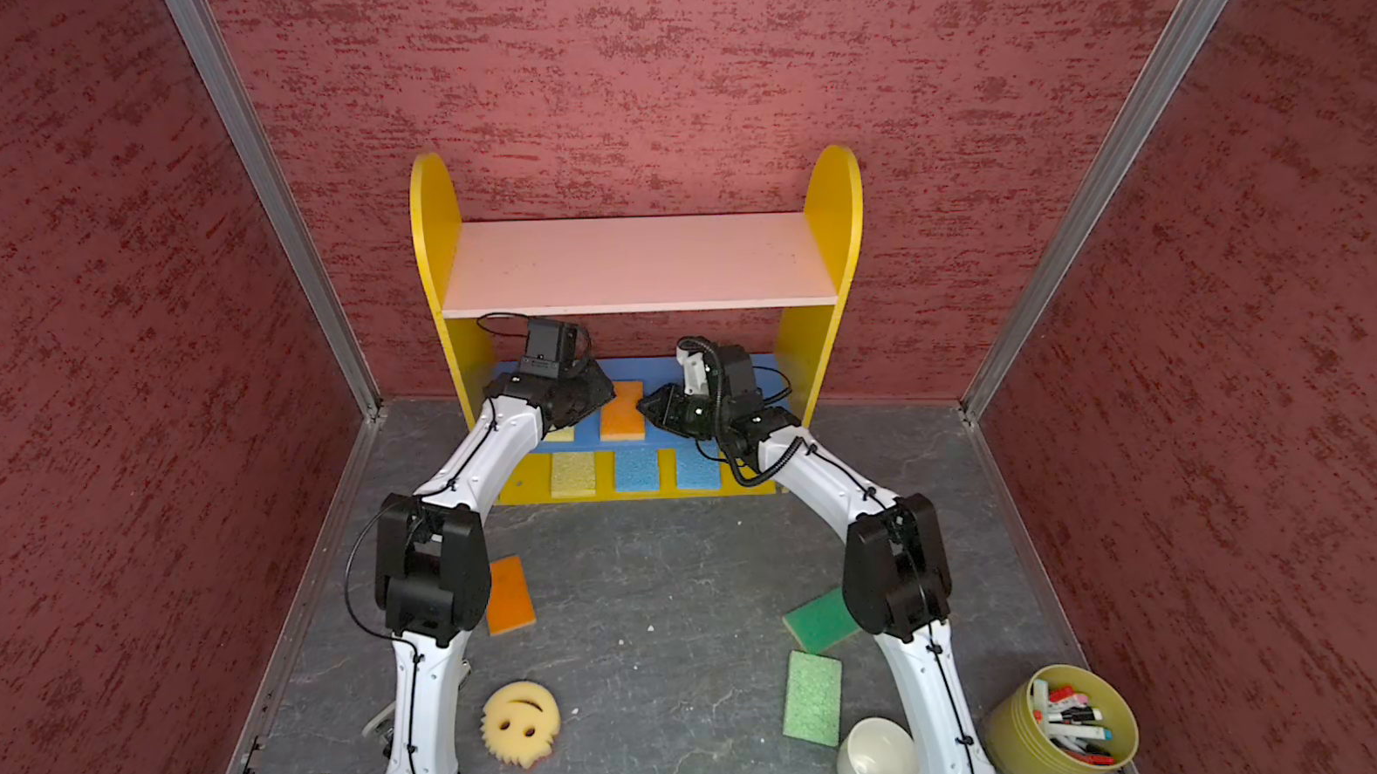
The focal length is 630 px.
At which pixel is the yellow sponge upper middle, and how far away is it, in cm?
(572, 474), 110.2 cm
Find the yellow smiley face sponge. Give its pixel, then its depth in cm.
(524, 711), 82.7 cm
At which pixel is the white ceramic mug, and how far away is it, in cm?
(878, 756), 81.9 cm
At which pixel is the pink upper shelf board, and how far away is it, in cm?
(672, 263), 83.2 cm
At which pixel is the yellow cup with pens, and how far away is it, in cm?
(1065, 727), 76.7 cm
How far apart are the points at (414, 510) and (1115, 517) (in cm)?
94.6
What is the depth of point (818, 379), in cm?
89.4
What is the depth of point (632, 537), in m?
1.044
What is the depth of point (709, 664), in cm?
90.7
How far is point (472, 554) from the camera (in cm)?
58.0
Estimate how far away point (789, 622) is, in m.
0.936
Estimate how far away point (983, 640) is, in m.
0.935
